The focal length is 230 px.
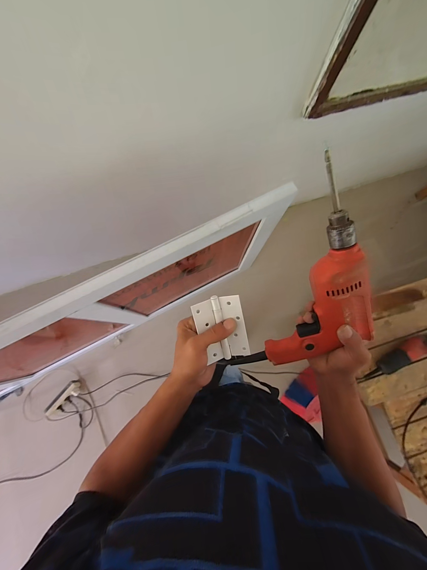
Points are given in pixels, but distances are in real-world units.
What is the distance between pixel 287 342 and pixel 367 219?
2006mm

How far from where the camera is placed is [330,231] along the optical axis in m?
0.31

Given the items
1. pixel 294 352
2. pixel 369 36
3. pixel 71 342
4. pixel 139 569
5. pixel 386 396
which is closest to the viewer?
pixel 139 569

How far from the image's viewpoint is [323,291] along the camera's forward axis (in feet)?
1.09

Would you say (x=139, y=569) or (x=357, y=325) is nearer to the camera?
(x=139, y=569)

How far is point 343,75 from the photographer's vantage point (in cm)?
69.9

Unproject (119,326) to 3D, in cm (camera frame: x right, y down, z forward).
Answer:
(-53.3, 23.7, 131.6)

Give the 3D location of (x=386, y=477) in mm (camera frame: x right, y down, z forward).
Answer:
(262, 290, 355)

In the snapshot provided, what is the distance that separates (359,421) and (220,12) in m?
1.07

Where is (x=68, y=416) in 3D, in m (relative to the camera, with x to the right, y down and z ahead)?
(-0.747, 0.674, 1.191)

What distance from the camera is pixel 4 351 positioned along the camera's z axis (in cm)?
107.0

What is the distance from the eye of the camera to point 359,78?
2.401 feet

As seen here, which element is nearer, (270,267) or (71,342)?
(71,342)

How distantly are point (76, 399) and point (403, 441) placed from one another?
4.895 ft

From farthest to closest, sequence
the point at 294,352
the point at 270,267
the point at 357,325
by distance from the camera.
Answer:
the point at 270,267, the point at 294,352, the point at 357,325

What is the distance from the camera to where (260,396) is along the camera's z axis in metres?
0.44

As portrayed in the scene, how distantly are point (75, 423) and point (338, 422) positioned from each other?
1.33 m

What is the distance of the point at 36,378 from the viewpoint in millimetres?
1235

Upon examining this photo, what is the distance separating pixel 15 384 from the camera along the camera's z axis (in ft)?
4.05

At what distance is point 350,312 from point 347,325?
20 millimetres

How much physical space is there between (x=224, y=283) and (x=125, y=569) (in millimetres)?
1413

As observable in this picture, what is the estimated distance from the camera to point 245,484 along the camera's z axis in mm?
209

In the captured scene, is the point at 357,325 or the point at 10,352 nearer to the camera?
the point at 357,325
